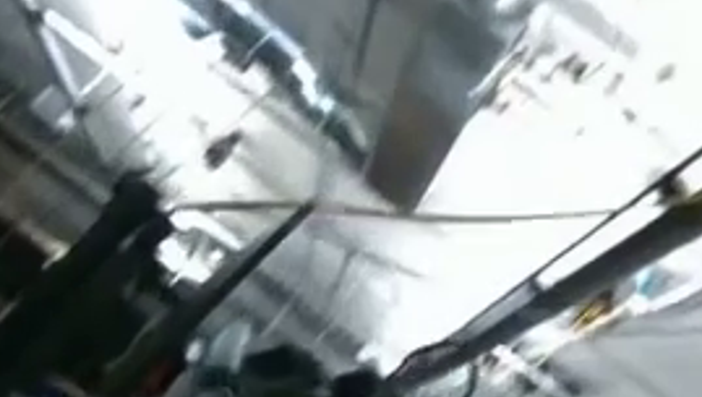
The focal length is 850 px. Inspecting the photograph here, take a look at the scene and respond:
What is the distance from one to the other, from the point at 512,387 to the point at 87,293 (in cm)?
372.5

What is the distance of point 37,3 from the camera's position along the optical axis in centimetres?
460.5

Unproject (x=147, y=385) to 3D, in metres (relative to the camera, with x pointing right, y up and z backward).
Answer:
(-0.288, -0.267, -1.218)

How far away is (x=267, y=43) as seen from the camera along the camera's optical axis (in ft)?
12.761

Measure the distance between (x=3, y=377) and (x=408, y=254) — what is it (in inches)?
128.76

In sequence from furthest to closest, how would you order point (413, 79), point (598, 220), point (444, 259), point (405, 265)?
point (405, 265) → point (444, 259) → point (413, 79) → point (598, 220)

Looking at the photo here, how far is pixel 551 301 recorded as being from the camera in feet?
10.272

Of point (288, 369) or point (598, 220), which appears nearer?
point (288, 369)

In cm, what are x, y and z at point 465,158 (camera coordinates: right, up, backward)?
(48.0, 16.3, -350.5)

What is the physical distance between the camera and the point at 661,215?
231.2cm

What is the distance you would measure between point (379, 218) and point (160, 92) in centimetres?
140.3

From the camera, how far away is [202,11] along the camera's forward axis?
397.7 centimetres

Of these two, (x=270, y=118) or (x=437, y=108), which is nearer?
(x=437, y=108)

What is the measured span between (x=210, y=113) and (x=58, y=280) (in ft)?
11.266

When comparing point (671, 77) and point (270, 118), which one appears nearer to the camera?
point (671, 77)

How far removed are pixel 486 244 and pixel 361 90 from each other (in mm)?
888

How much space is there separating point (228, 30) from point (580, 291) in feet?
6.686

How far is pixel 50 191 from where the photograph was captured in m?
4.656

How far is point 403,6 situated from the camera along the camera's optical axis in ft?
10.446

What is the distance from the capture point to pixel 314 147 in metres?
4.222

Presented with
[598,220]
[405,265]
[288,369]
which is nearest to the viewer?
[288,369]

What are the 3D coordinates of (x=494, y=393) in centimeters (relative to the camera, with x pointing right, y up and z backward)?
(80.3, -108.4, -459.4)

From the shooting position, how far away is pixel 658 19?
95.21 inches
